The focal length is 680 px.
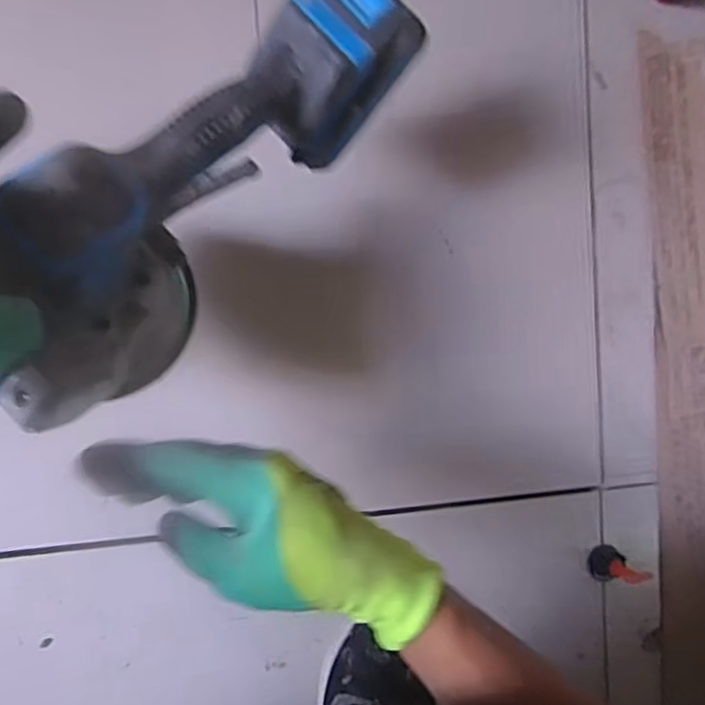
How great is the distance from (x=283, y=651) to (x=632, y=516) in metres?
0.338

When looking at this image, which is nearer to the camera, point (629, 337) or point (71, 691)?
point (71, 691)

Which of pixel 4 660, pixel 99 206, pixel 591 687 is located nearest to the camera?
pixel 99 206

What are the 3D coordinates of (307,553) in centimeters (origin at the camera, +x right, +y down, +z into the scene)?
(-2.3, 10.0, 32.7)

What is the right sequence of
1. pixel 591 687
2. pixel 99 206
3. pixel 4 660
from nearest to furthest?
1. pixel 99 206
2. pixel 4 660
3. pixel 591 687

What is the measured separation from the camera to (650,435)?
0.637 m

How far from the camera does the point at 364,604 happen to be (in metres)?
0.336

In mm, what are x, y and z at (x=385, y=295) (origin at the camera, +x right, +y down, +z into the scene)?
(27, -47, 595)

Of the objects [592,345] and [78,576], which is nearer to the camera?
[78,576]

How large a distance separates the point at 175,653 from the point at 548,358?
40.5 cm

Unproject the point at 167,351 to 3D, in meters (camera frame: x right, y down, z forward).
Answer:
(-0.117, 0.000, 0.421)

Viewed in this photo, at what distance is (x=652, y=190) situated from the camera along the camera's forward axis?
0.648 meters

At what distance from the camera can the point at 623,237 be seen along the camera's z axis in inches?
25.18

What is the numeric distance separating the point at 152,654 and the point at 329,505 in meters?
0.281

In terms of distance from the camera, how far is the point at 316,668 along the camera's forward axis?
546mm

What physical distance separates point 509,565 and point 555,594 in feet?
0.159

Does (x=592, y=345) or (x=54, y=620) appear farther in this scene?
(x=592, y=345)

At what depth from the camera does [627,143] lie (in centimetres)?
64.1

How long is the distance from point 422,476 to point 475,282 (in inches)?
7.05

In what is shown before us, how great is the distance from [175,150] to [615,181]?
1.407ft

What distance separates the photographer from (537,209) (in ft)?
1.997

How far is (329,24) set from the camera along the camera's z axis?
0.390 meters

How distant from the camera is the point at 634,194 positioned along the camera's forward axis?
64.1 cm
